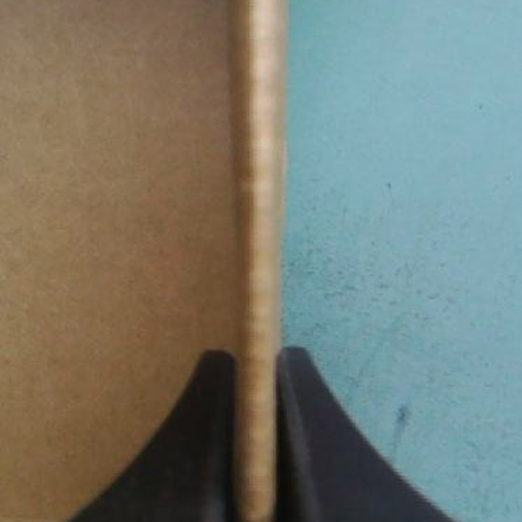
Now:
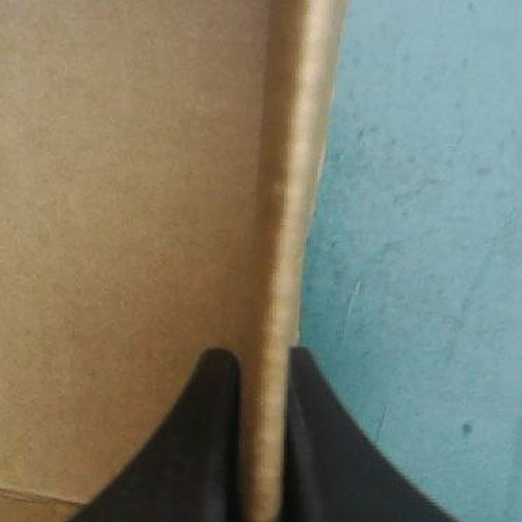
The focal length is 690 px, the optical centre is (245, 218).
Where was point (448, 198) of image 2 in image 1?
[359, 300]
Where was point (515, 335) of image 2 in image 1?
[392, 396]
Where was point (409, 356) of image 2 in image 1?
hidden
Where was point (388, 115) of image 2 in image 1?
[328, 243]
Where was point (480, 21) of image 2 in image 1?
[394, 196]
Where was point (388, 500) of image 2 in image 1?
on the gripper
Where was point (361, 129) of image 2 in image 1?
[310, 249]
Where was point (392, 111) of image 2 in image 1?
[331, 241]
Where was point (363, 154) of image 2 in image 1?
[308, 265]
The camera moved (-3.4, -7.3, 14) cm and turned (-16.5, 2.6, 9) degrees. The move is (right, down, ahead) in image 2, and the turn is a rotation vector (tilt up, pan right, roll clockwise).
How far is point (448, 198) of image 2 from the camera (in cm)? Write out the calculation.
Same point in image 1: (359, 300)
Lens distortion: small
Corrected for the turn = (359, 300) rotated by (16.5, -2.6, -9) degrees = (324, 84)
Disparity in x = 324 - 448 = -124 px
Pixels from centre = 324 - 245 = 79 px
Depth = (focal length * move right - pixels from centre * move ahead) / disparity = (690 * (-3.4) - 79 * 14) / (-124) = (-2346 - 1106) / (-124) = -3452 / (-124) = 27.8 cm
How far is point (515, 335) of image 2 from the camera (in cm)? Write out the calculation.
Same point in image 1: (392, 396)
Lens distortion: small
Corrected for the turn = (392, 396) rotated by (16.5, -2.6, -9) degrees = (366, 172)
Disparity in y = 172 - 335 = -163 px
Pixels from centre = 172 - 218 = -46 px
Depth = (focal length * move down - pixels from centre * move ahead) / disparity = (690 * (-7.3) - (-46) * 14) / (-163) = (-5037 - (-644)) / (-163) = -4393 / (-163) = 27.0 cm
